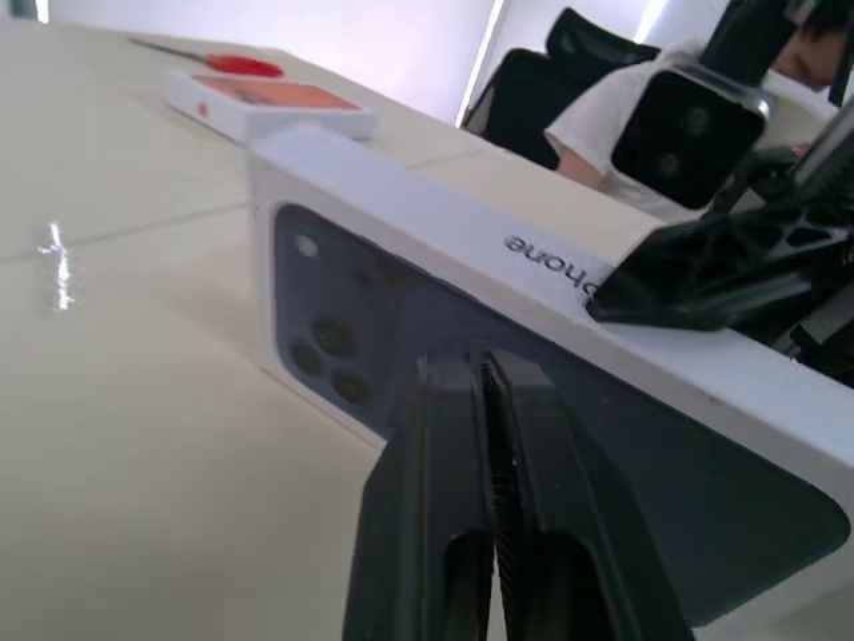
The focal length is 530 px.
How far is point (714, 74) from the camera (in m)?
0.170
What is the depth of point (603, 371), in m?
0.125
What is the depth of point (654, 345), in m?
0.120
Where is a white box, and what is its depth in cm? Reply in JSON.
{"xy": [247, 107], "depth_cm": 44.1}
